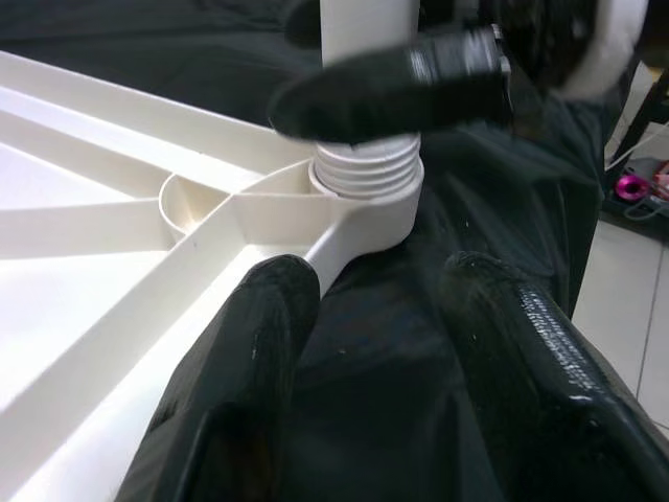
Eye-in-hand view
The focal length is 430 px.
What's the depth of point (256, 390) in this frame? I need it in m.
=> 0.060 m
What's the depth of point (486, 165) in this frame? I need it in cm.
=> 26.8 cm
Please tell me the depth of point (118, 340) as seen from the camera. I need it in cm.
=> 15.4 cm
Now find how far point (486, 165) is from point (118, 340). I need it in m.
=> 0.224 m
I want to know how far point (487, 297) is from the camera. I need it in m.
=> 0.075 m
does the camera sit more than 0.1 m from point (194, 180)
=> yes
